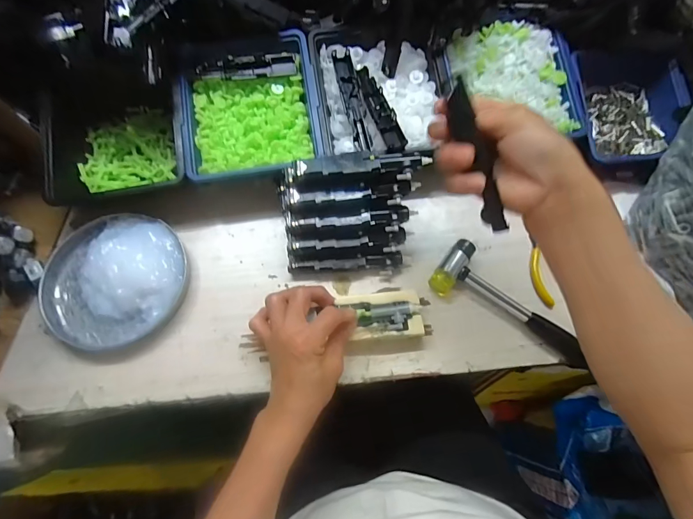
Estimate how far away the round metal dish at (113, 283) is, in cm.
39.2
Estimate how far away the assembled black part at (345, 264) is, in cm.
40.6
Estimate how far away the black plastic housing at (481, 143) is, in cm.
28.4
